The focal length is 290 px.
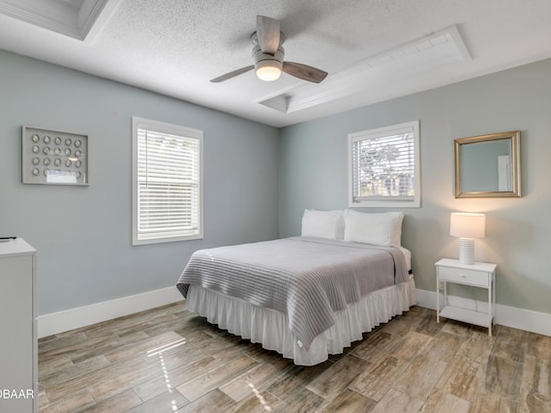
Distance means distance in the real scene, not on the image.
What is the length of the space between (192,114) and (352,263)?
2799mm

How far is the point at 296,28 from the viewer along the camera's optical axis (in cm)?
229

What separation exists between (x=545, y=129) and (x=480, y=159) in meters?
0.54

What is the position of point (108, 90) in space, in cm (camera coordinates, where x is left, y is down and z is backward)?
(181, -126, -312)

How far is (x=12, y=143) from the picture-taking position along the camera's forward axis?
2526mm

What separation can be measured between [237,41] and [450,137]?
8.35 ft

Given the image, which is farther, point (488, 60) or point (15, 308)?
point (488, 60)

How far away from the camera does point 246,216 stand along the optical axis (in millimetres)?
4634

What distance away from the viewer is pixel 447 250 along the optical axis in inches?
134

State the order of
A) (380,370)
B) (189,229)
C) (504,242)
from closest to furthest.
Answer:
(380,370)
(504,242)
(189,229)

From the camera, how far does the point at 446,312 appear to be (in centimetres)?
309

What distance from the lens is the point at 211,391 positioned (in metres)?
1.93

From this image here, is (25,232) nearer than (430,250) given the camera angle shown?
Yes

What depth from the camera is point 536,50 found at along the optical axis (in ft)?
8.85

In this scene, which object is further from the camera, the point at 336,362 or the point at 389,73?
the point at 389,73

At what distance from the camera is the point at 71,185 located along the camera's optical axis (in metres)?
2.85

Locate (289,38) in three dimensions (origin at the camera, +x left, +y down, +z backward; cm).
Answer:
(-11, -139, -243)

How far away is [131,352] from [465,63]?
4.03 meters

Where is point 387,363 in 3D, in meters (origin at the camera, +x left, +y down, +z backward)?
(-0.86, 1.21, -2.30)

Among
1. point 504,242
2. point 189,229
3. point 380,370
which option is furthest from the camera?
point 189,229

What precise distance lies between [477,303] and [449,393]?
1617 mm

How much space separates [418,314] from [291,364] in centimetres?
180

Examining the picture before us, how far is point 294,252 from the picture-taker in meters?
3.03
